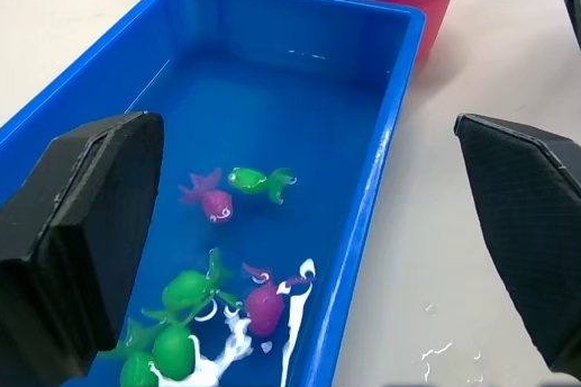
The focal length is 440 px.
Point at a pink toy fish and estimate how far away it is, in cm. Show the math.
Pixel: (216, 203)
Edge pixels: (185, 203), (228, 194)
Apparent size = sqrt((228 - 185)**2 + (203 - 194)**2) = 44 px
True size ~ 2.8 cm
Distance from the camera = focal length * true size / apparent size = 440 * 2.8 / 44 = 28.0 cm
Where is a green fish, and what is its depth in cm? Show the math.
Pixel: (246, 180)
Edge pixels: (232, 170), (283, 186)
Apparent size = sqrt((283 - 232)**2 + (186 - 170)**2) = 53 px
True size ~ 3.3 cm
Distance from the camera = focal length * true size / apparent size = 440 * 3.3 / 53 = 27.4 cm
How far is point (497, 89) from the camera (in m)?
0.37
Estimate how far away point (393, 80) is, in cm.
25.3
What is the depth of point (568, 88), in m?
0.37
